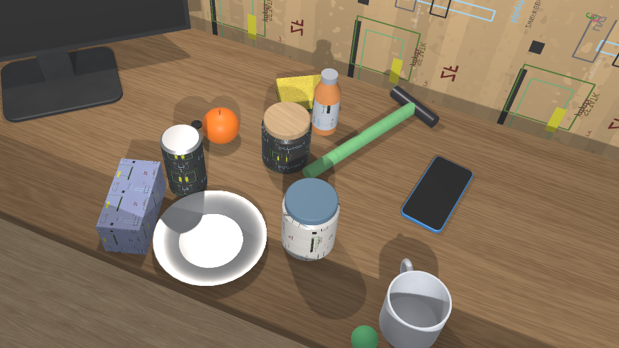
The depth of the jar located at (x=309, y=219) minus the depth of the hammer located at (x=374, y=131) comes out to -245 millimeters.
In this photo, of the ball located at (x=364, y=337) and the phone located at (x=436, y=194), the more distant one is the phone.
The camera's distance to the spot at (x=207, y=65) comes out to 1222 millimeters.
